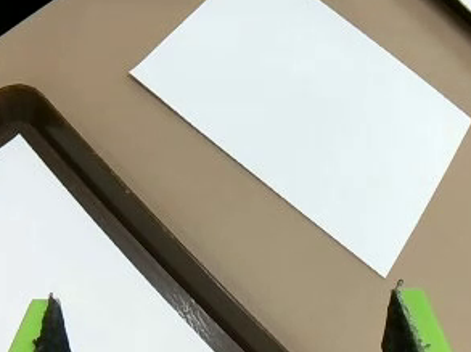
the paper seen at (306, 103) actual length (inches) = 11.7
